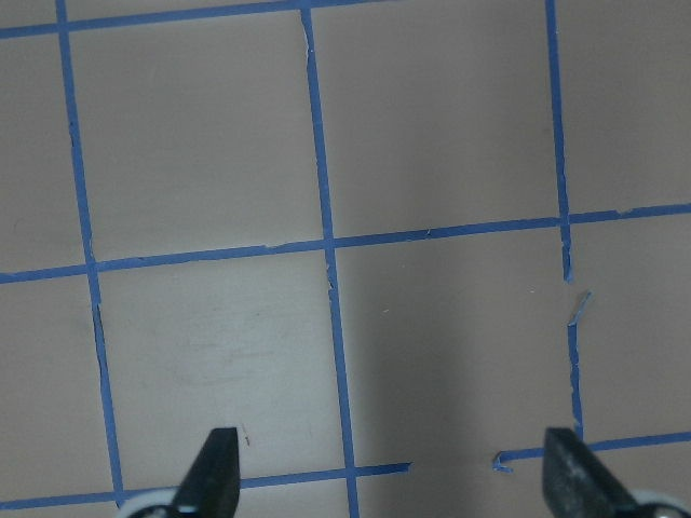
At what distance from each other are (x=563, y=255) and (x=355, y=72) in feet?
0.924

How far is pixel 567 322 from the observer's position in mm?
519

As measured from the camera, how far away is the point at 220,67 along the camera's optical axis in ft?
1.631

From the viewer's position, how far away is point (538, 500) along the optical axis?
530 millimetres

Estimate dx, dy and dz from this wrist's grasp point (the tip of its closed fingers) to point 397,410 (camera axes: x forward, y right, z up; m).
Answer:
(0.360, 0.038, -0.101)

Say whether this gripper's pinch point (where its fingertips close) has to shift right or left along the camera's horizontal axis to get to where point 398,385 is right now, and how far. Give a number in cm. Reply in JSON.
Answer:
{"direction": "right", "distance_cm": 3.9}

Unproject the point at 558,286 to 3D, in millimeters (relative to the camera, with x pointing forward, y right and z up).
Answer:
(516, 215, -29)

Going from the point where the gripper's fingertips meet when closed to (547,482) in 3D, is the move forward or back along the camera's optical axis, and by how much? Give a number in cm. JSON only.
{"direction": "back", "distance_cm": 1.8}

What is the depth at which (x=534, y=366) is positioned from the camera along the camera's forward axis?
52.1cm

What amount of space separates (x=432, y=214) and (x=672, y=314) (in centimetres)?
27.3

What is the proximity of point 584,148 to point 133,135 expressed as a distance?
1.496 feet

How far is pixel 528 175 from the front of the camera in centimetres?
50.9

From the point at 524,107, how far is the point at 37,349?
55.4 centimetres

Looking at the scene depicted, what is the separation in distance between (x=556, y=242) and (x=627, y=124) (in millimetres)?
139

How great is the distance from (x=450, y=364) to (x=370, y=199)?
0.624 ft

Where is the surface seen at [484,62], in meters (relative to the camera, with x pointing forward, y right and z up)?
(0.502, 0.135, 0.197)

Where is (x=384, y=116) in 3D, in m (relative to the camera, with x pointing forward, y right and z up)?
(0.503, 0.035, 0.143)

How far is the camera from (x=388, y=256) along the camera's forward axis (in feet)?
1.678

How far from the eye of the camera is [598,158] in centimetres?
50.9

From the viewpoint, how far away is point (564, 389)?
0.523 meters

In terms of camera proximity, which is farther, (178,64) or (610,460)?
(610,460)

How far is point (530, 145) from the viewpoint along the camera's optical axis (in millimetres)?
507

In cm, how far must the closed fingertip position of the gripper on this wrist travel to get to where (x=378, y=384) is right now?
36.6
